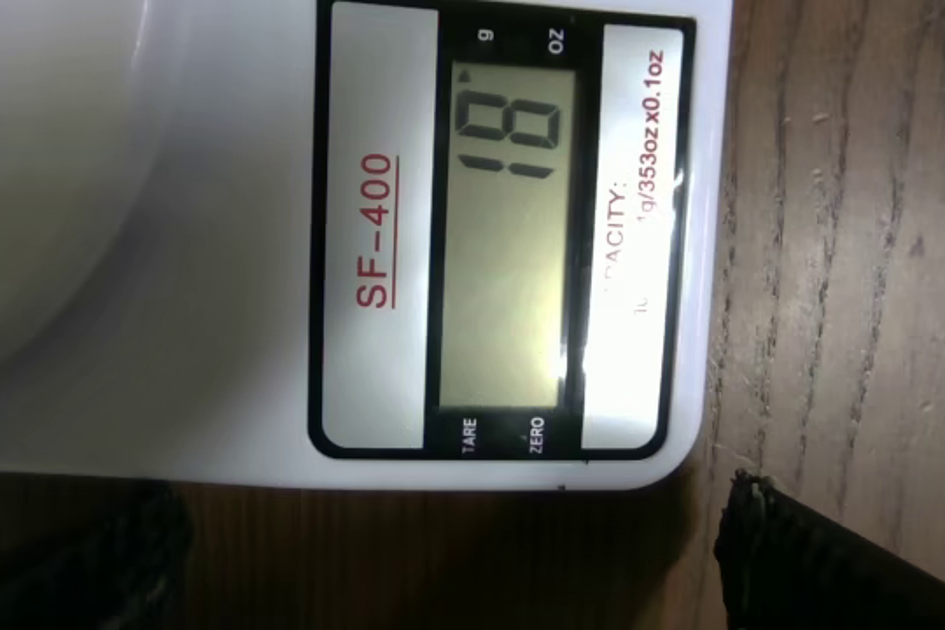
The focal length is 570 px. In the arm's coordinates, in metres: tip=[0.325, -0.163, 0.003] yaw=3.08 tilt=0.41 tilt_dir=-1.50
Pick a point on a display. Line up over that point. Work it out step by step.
Display: at (503, 359)
Going straight down, the gripper lands at: (456, 491)
Offset right in the picture ≈ 0.008 m
Offset up in the picture ≈ 0.028 m
Picture right, in the arm's axes = (cos(yaw), sin(yaw)) = (cos(3.08), sin(3.08)) = (-0.998, 0.062)
Picture up, in the arm's axes = (-sin(yaw), cos(yaw)) = (-0.062, -0.998)
Move = offset right × picture right + offset up × picture up = 0.008 × (-0.998, 0.062) + 0.028 × (-0.062, -0.998) = (-0.010, -0.027) m
Goal = tip + move = (0.325, -0.163) + (-0.010, -0.027) = (0.315, -0.190) m
Distance to move = √((-0.010)² + (-0.027)²) = 0.029 m
Lined up before moving (within 0.02 m)? 0.029 ≥ 0.02, so no
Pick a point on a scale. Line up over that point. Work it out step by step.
Scale: at (391, 303)
Going straight down, the gripper lands at: (456, 491)
Offset right in the picture ≈ -0.009 m
Offset up in the picture ≈ 0.036 m
Picture right, in the arm's axes = (cos(yaw), sin(yaw)) = (cos(3.08), sin(3.08)) = (-0.998, 0.062)
Picture up, in the arm's axes = (-sin(yaw), cos(yaw)) = (-0.062, -0.998)
Move = offset right × picture right + offset up × picture up = -0.009 × (-0.998, 0.062) + 0.036 × (-0.062, -0.998) = (0.007, -0.036) m
Goal = tip + move = (0.325, -0.163) + (0.007, -0.036) = (0.332, -0.199) m
Distance to move = √(0.007² + (-0.036)²) = 0.037 m
Lined up before moving (within 0.02 m)? 0.037 ≥ 0.02, so no
